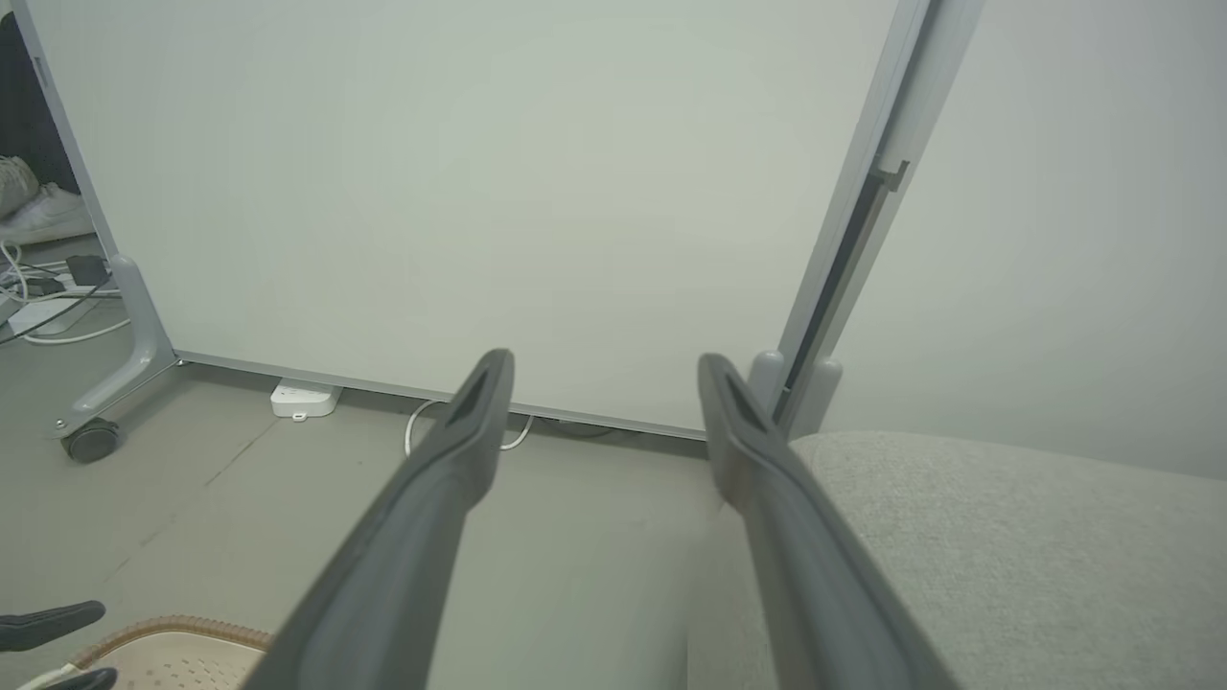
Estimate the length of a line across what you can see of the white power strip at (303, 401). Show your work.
Physical span ≈ 10.1 cm
Edge pixels: (270, 396), (335, 406)
Apparent span = √((335 − 270)² + (406 − 396)²) = 66 px
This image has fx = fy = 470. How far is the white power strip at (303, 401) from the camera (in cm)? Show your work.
Depth = focal length × physical span / apparent span = 470 × 10.1 / 66 = 71.9 cm
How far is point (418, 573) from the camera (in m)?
0.063
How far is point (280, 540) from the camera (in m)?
0.582
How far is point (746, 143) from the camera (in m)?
0.503
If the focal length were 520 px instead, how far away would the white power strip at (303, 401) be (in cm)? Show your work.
Depth = focal length × physical span / apparent span = 520 × 10.1 / 66 = 79.6 cm
